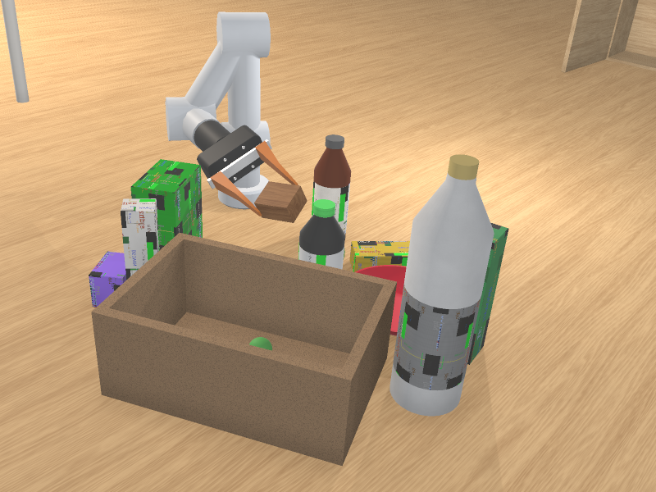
- range to the block at pixel 280,202 (centimeters): 98
- the spot at 517,211 observed depth (centimeters): 135
- larger camera distance the bottle at pixel 442,293 or the spot at 394,266: spot at 394,266
